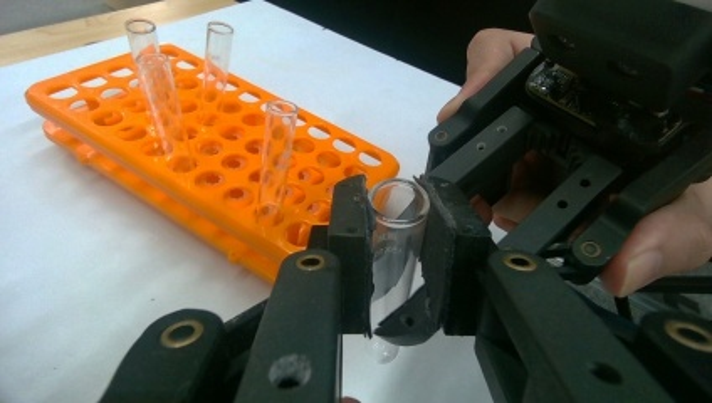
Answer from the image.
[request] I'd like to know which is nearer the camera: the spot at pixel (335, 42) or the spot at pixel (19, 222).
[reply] spot at pixel (19, 222)
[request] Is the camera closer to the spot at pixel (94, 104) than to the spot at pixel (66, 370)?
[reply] nope
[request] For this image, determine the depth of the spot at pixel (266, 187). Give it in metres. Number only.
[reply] 0.199
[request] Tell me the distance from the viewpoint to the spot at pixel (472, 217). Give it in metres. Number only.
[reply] 0.085
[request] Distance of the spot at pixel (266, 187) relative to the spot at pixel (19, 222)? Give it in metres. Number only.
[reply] 0.170
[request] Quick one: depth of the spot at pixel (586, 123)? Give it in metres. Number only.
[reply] 0.120
